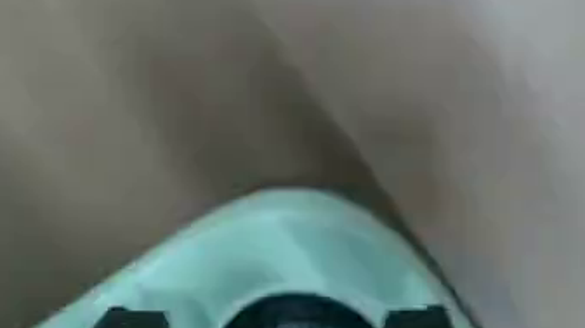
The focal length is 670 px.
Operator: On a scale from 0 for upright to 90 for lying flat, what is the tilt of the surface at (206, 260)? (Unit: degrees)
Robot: 84
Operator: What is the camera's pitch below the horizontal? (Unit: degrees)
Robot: 73
